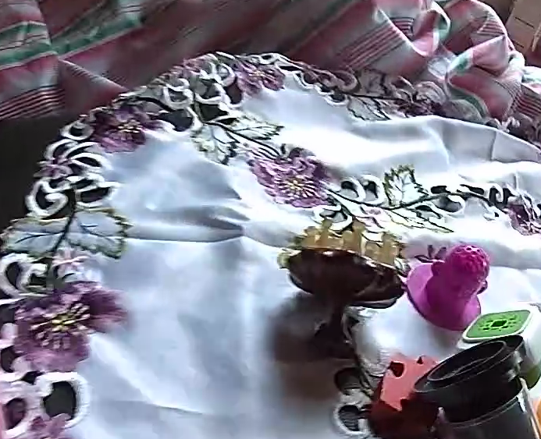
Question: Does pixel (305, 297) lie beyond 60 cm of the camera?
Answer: No

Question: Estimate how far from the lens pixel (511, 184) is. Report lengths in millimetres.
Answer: Roughly 427 mm

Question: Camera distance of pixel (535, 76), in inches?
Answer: Roughly 21.7 in

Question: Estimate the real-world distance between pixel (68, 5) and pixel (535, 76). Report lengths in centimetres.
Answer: Roughly 61.2 cm

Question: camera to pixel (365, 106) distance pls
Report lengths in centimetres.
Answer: Roughly 48.7 cm

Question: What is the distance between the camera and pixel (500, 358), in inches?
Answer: Roughly 7.6 in

